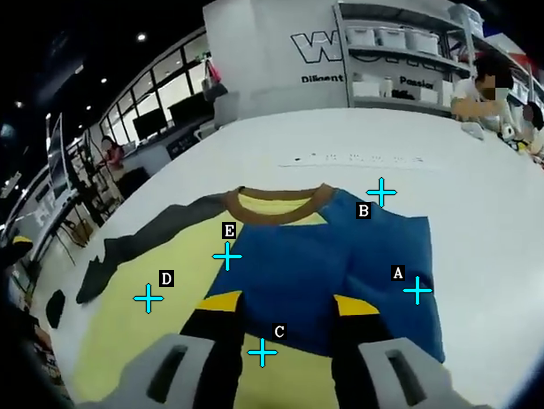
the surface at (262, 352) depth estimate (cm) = 9.8
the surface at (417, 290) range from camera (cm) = 9.3
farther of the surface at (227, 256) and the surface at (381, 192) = surface at (381, 192)
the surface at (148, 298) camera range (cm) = 14.9
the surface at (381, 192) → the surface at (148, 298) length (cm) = 30.1
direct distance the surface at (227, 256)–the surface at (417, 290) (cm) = 17.0
